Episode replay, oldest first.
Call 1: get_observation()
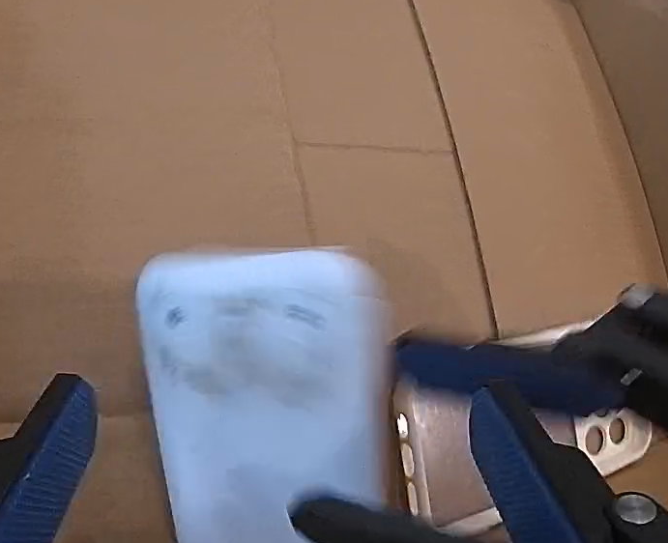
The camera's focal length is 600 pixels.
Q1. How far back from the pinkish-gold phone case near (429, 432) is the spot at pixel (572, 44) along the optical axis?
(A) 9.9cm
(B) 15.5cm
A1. B

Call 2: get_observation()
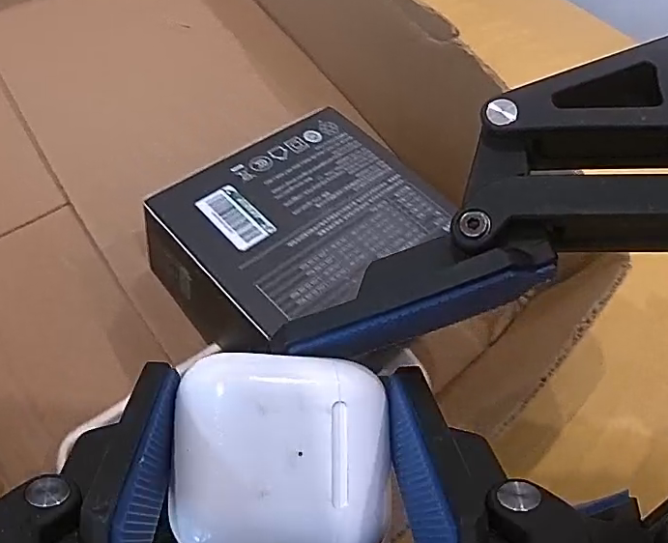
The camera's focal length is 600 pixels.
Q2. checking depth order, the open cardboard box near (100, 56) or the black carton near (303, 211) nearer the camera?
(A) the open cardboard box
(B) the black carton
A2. B

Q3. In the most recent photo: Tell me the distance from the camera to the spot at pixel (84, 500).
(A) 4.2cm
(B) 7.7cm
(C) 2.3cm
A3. B

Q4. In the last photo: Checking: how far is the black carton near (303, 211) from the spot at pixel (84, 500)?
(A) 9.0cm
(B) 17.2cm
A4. B

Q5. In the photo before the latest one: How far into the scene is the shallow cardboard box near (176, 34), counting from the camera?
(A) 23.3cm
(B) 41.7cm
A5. A

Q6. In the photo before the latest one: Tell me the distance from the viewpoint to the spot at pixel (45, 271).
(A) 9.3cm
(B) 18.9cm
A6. B

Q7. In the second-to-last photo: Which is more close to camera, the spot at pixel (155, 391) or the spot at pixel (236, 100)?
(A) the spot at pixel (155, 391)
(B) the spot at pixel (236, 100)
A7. A

